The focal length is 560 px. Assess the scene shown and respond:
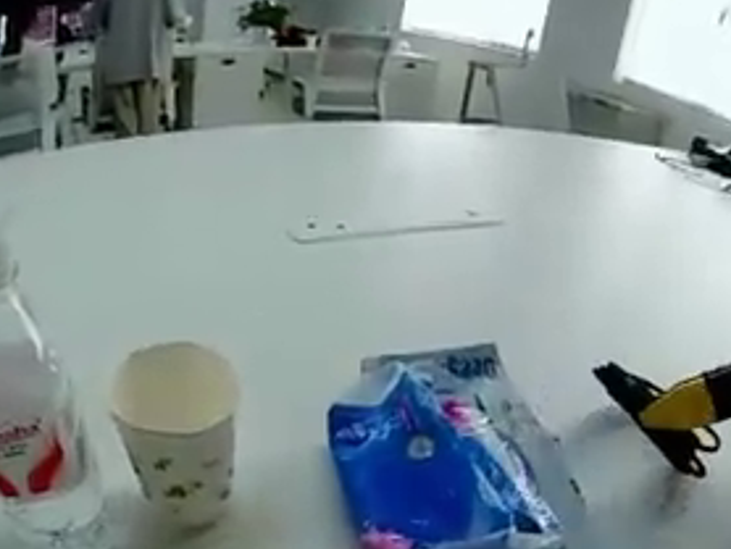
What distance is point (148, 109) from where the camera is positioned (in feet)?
8.889

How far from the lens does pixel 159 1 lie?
7.982ft

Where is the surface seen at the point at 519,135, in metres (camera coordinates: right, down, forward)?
(0.373, -0.362, 1.335)

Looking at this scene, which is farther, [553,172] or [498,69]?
[498,69]

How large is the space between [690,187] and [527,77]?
0.724 metres

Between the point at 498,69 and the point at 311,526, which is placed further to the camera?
the point at 498,69

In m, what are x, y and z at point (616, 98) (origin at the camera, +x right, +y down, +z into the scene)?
(1.355, -1.054, 2.803)

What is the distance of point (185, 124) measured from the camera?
3.140 m

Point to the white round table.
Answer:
(372, 287)

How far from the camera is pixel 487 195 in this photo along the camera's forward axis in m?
0.835

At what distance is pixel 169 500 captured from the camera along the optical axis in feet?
0.832

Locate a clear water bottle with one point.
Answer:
(17,405)

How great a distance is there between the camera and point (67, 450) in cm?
20.9

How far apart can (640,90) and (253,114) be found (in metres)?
2.256

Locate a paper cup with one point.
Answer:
[177, 432]

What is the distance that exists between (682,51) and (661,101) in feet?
1.065

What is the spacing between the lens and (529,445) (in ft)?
1.109

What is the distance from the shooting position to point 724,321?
56.4 cm

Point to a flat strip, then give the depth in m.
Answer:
(393, 229), 0.666 m

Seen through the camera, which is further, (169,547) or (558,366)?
(558,366)

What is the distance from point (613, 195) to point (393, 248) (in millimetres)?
573
